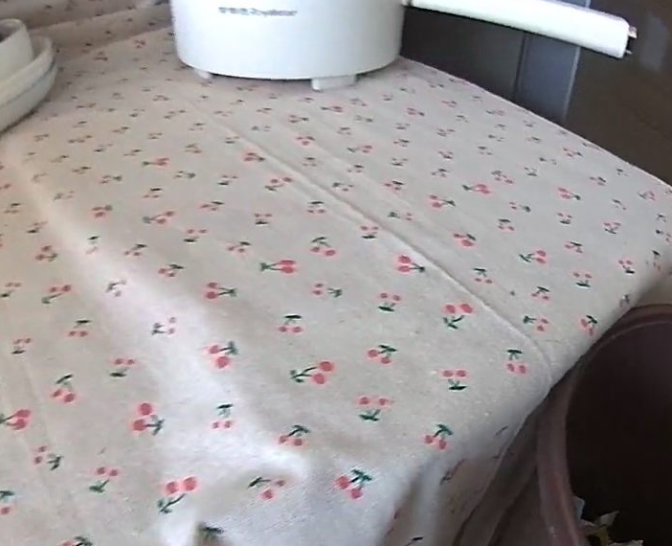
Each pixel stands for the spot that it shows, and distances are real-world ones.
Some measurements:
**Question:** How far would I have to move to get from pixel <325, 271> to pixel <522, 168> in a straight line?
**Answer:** About 19.1 centimeters

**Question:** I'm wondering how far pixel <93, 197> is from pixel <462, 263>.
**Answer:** About 23.1 centimeters

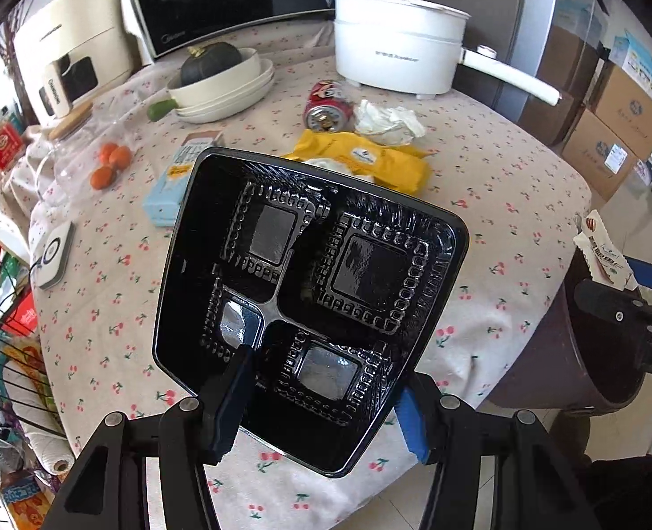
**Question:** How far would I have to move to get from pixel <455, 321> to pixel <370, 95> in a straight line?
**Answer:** About 36.6 centimeters

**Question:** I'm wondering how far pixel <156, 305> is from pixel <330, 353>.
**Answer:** About 17.3 centimeters

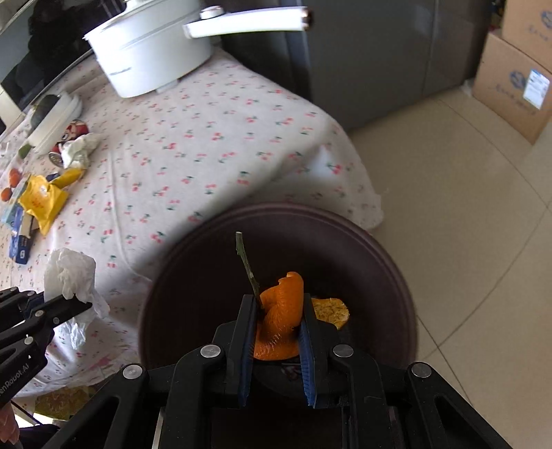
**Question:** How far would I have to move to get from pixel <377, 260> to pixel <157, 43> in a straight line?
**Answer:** About 43.3 centimeters

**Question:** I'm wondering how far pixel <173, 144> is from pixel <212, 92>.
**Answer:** About 11.3 centimeters

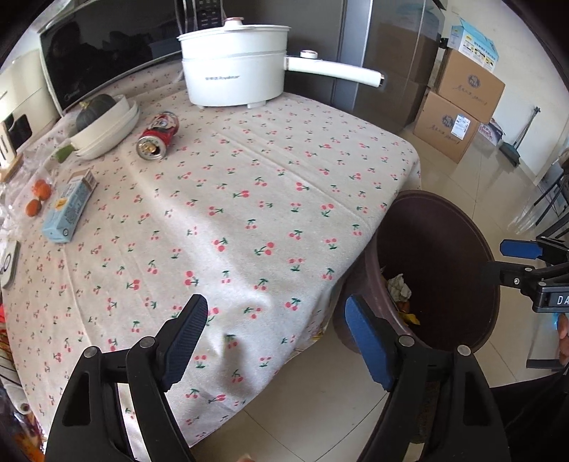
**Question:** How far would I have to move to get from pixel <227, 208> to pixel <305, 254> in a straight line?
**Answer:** About 9.4 centimeters

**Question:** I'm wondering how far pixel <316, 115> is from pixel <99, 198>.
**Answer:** About 39.9 centimeters

